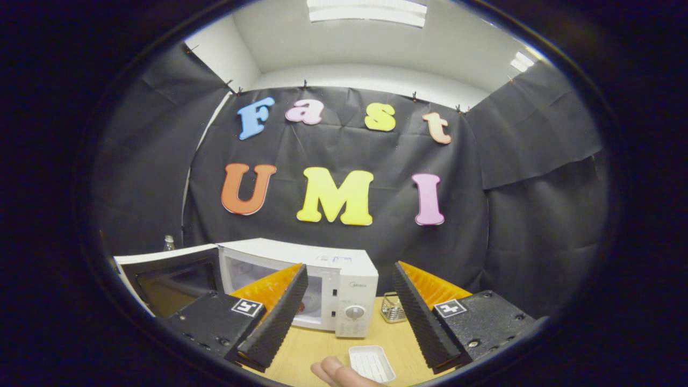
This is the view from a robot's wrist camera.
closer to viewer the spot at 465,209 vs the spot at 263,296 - the spot at 263,296
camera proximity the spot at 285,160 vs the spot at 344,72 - the spot at 285,160
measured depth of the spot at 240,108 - 88.8 centimetres
